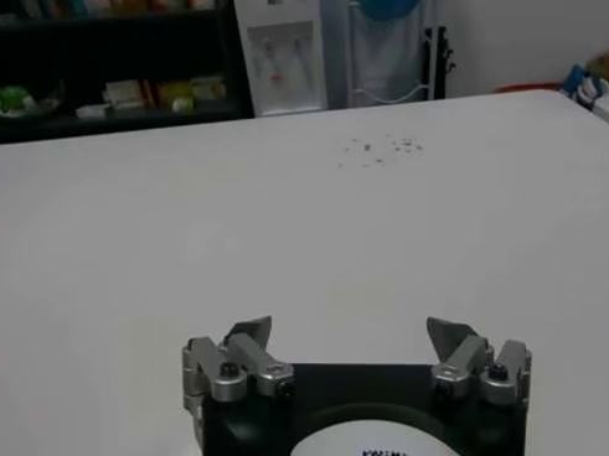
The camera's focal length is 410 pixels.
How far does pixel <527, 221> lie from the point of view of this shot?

Approximately 0.381 m.

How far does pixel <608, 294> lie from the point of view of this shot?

Approximately 0.297 m.

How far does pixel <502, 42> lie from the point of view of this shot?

Approximately 1.821 m.

